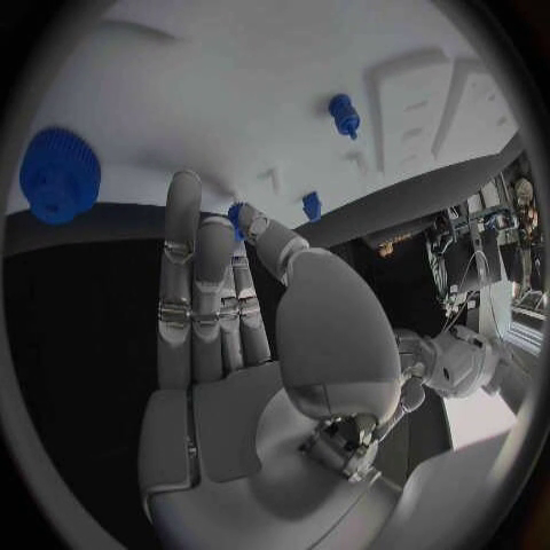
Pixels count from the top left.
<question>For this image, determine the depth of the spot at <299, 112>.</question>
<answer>68mm</answer>
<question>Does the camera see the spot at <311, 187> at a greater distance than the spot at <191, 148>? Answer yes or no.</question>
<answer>Yes</answer>
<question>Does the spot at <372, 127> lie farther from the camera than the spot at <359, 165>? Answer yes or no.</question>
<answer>No</answer>
